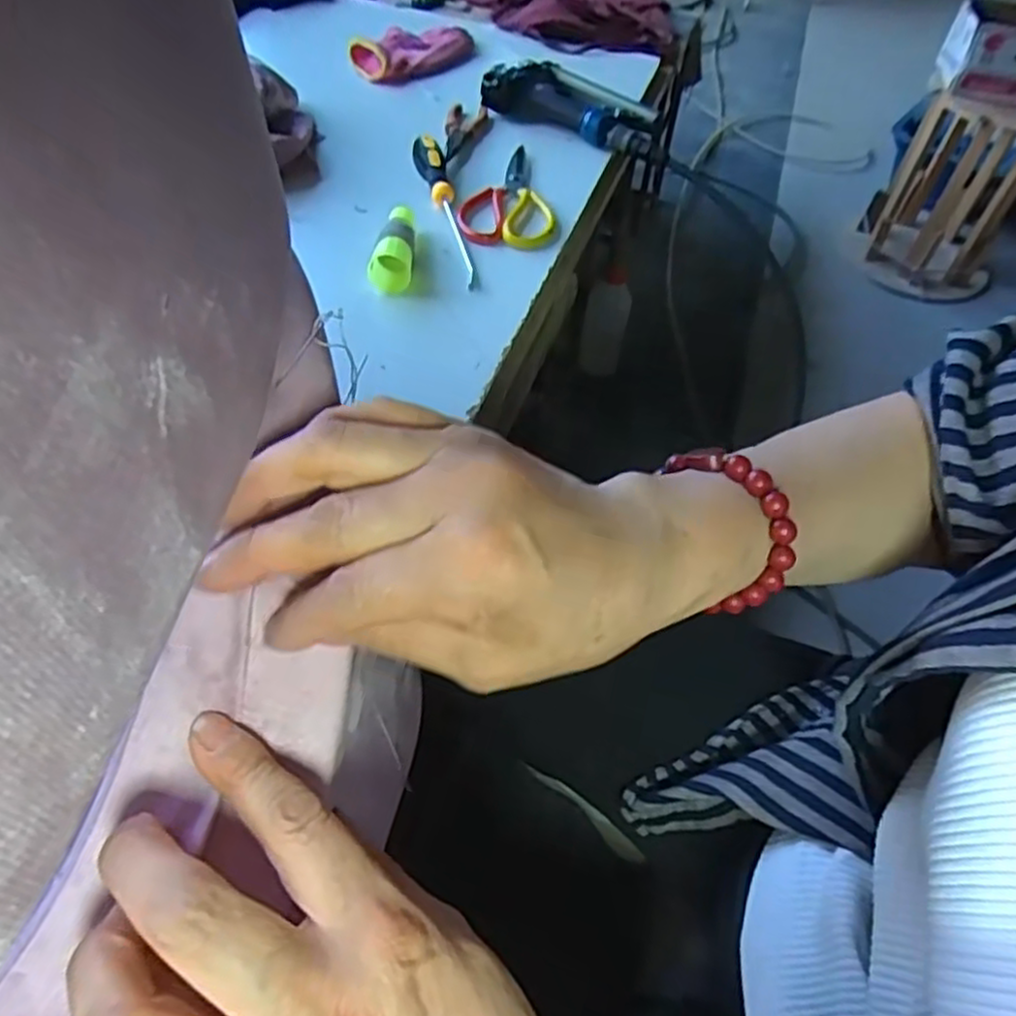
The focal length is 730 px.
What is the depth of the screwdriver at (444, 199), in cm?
74.7
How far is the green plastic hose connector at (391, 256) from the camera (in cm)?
71.7
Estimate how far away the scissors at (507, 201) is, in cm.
78.3
